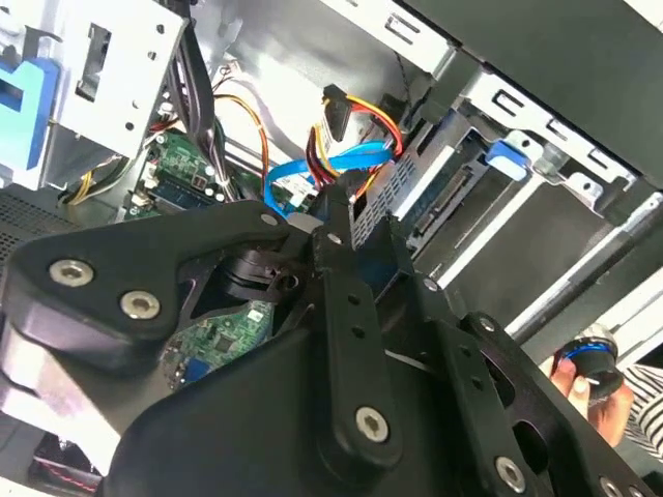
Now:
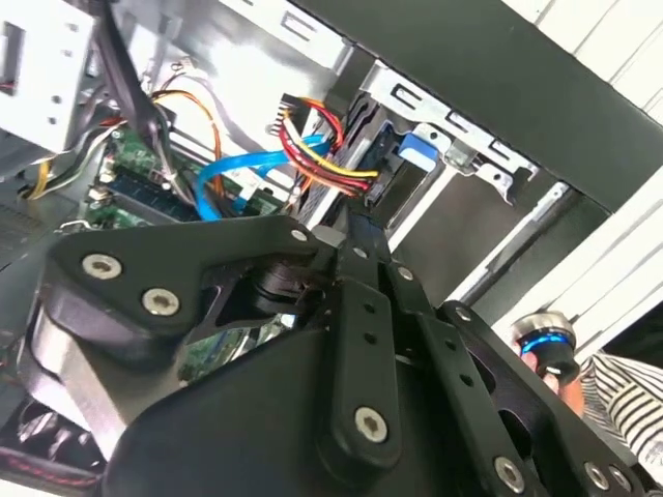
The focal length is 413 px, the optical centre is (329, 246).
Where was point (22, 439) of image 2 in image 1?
[62, 451]
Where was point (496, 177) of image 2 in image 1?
[586, 186]
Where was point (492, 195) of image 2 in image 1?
[559, 203]
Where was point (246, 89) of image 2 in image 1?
[293, 93]
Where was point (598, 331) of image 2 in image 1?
[639, 341]
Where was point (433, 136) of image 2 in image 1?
[525, 143]
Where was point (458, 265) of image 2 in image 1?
[523, 276]
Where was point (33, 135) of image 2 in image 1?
[107, 140]
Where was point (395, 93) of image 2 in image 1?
[496, 99]
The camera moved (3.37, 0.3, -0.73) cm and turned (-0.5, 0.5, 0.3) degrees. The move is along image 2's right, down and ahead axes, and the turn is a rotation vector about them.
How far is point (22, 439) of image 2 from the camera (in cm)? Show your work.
Same point in image 1: (62, 451)
Lens distortion: small
Corrected for the turn = (62, 451) rotated by (0.5, -0.5, -0.3) degrees = (59, 449)
Parallax in x = 59 − 22 = 37 px
Pixels from centre = 59 − 329 = -270 px
Depth = (focal length × move right − pixels from centre × move ahead) ÷ parallax = (413 × 3.37 − (-270) × (-0.73)) ÷ 37 = (1391.81 − 197.1) ÷ 37 = 1194.71 ÷ 37 = 32.3 cm
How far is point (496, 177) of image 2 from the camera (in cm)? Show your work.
Same point in image 1: (586, 186)
Lens distortion: small
Corrected for the turn = (586, 186) rotated by (0.5, -0.5, -0.3) degrees = (581, 181)
Parallax in x = 581 − 496 = 85 px
Pixels from centre = 581 − 329 = 252 px
Depth = (focal length × move right − pixels from centre × move ahead) ÷ parallax = (413 × 3.37 − 252 × (-0.73)) ÷ 85 = (1391.81 − (-183.96)) ÷ 85 = 1575.77 ÷ 85 = 18.5 cm
